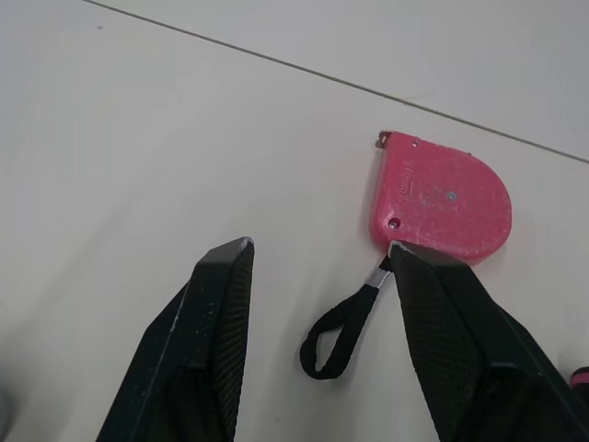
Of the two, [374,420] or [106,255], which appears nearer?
[374,420]

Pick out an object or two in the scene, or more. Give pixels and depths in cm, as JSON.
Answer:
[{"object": "tape measure", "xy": [442, 199], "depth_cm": 16.2}]

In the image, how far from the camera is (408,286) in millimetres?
91

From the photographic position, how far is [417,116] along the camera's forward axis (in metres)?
0.208

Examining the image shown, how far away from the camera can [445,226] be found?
15.5 cm

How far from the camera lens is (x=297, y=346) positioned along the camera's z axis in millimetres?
137

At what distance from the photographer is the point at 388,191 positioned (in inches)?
6.33

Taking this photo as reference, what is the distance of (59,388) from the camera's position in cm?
11.9

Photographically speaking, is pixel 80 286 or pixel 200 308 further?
pixel 80 286

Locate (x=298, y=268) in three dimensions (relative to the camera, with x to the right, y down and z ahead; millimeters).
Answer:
(2, 18, 153)

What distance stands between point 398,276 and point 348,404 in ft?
0.182

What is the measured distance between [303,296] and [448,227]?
0.228 ft

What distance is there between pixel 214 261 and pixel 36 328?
0.312ft

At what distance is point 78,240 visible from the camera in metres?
0.148

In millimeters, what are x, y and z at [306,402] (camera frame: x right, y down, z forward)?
(4, 62, 127)

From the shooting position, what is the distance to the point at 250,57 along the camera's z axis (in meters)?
0.219

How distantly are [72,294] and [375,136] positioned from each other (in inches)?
6.33
